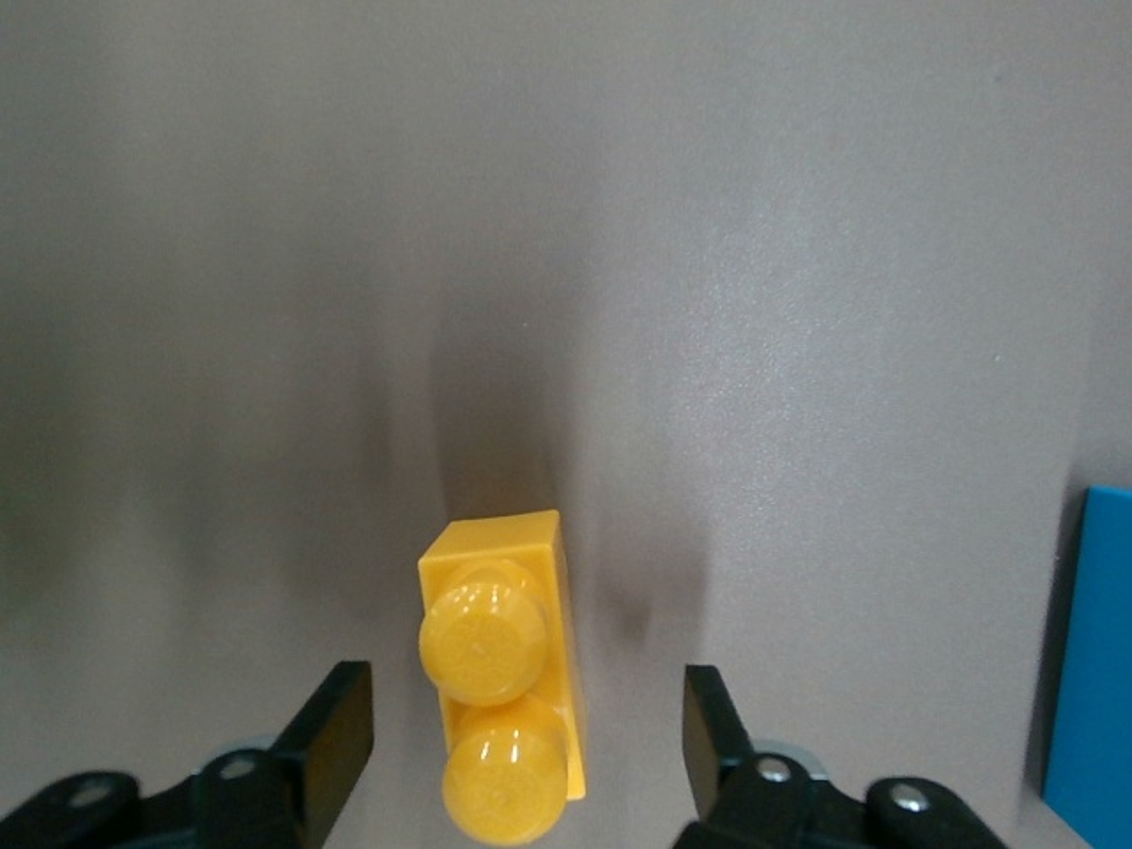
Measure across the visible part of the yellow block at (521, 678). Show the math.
Physical size ≈ 3.1 cm
Edges: (437, 689), (576, 672)
Size in pixels = √((576 - 437)² + (689 - 672)²) = 140 px
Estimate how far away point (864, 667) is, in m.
0.19
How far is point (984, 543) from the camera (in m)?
0.19
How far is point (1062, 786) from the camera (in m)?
0.19
